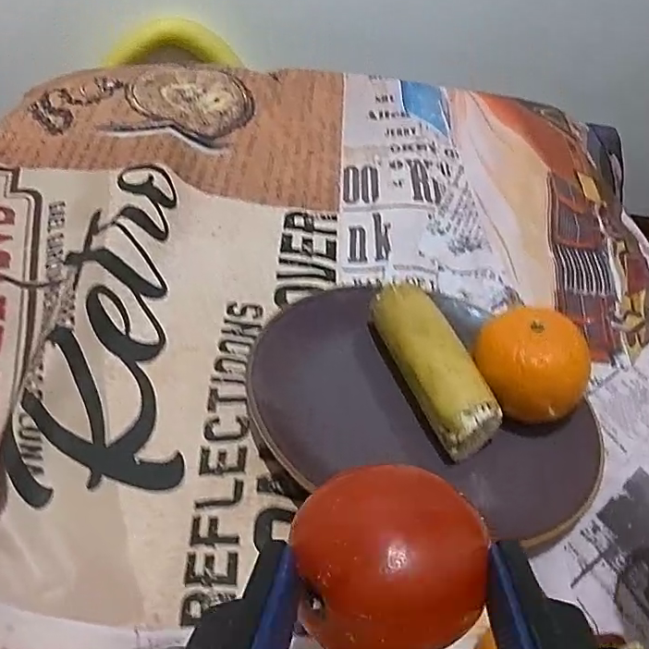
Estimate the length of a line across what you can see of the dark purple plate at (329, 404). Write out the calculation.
Physical size ≈ 18.3 cm
Opposite edges: (257, 344), (578, 516)
Apparent size = sqrt((578 - 257)^2 + (516 - 344)^2) = 364 px
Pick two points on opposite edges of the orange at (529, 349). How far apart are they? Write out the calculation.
Physical size ≈ 6.5 cm
Opposite edges: (507, 311), (566, 414)
Apparent size = sqrt((566 - 507)^2 + (414 - 311)^2) = 119 px
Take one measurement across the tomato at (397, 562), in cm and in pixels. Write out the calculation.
Physical size ≈ 3.8 cm
Opposite edges: (302, 579), (486, 548)
Apparent size = sqrt((486 - 302)^2 + (579 - 548)^2) = 187 px
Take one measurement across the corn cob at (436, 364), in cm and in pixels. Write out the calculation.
Physical size ≈ 3.6 cm
Opposite edges: (406, 383), (464, 348)
Apparent size = sqrt((464 - 406)^2 + (383 - 348)^2) = 68 px
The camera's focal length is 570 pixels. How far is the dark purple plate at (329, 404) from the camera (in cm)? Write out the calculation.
Distance from the camera = focal length * physical size / apparent size = 570 * 18.3 / 364 = 28.7 cm
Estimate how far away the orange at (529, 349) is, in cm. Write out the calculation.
Distance from the camera = focal length * physical size / apparent size = 570 * 6.5 / 119 = 31.1 cm
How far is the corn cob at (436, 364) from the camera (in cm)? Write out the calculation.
Distance from the camera = focal length * physical size / apparent size = 570 * 3.6 / 68 = 30.2 cm
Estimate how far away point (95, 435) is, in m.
0.250
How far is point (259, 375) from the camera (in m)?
0.273
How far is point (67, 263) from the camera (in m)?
0.317
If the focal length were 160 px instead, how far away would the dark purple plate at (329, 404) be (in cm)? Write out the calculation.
Distance from the camera = focal length * physical size / apparent size = 160 * 18.3 / 364 = 8.0 cm
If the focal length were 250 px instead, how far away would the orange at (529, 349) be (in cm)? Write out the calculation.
Distance from the camera = focal length * physical size / apparent size = 250 * 6.5 / 119 = 13.7 cm
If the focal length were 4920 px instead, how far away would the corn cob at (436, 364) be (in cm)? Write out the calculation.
Distance from the camera = focal length * physical size / apparent size = 4920 * 3.6 / 68 = 260.5 cm
